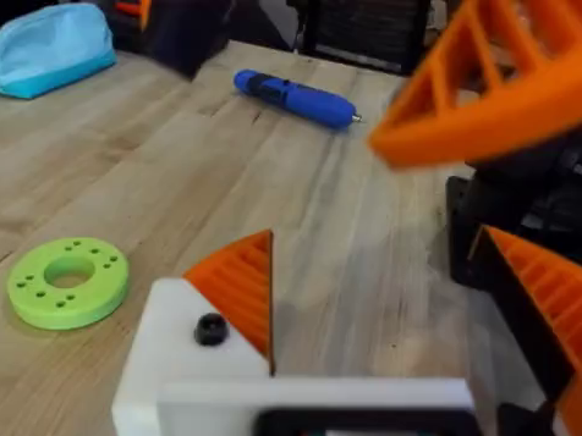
The width across the screwdriver at (292, 99) works out to 44 millimeters.
From the look of it, the green disc at (67, 281) is 362 millimeters from the camera.
The estimated length of the screwdriver at (292, 99) is 215 millimeters.
